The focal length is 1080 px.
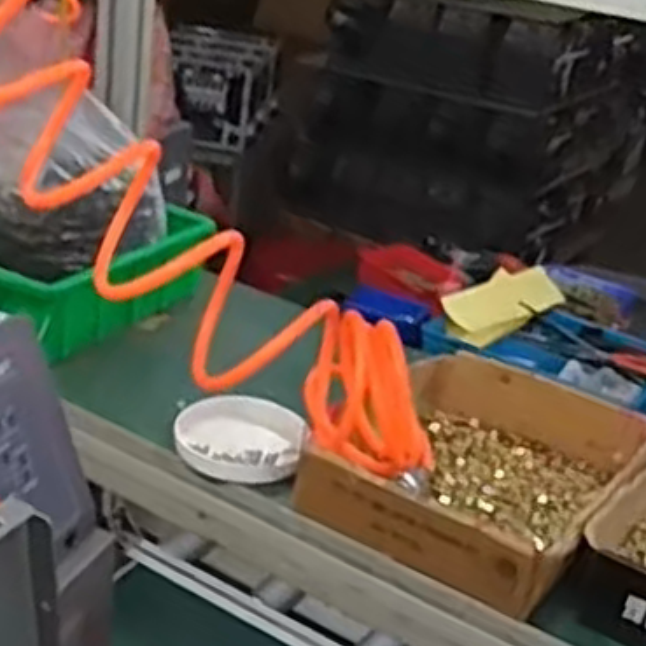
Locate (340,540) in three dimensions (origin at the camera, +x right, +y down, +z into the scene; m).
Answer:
(0.012, 0.146, 0.717)

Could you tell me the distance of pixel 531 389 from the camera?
85.9 cm

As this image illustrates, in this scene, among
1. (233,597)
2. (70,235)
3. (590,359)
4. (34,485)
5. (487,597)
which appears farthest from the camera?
(590,359)

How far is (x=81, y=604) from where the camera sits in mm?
622

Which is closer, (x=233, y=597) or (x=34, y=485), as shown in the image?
(x=34, y=485)

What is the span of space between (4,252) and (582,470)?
51.5cm

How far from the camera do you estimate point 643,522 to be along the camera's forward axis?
2.452 ft

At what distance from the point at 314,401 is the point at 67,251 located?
280mm

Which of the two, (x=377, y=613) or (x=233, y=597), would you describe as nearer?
(x=377, y=613)

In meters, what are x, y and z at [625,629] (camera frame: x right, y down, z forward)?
(0.180, 0.183, 0.642)

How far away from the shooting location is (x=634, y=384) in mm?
1795

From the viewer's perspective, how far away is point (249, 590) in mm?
1356

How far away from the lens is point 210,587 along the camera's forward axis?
4.293ft

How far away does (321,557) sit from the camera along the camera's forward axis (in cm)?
72.7

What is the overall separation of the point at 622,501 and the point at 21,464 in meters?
0.39

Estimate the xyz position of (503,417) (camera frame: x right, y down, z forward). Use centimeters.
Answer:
(14.1, 7.6, 86.2)

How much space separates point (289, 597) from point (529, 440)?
575mm

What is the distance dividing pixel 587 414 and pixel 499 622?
8.69 inches

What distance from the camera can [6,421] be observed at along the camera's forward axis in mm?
562

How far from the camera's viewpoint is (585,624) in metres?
0.65

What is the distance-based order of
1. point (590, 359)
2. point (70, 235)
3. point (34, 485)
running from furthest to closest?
point (590, 359)
point (70, 235)
point (34, 485)

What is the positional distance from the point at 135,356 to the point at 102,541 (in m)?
0.30

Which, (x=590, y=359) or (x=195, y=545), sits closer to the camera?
(x=195, y=545)
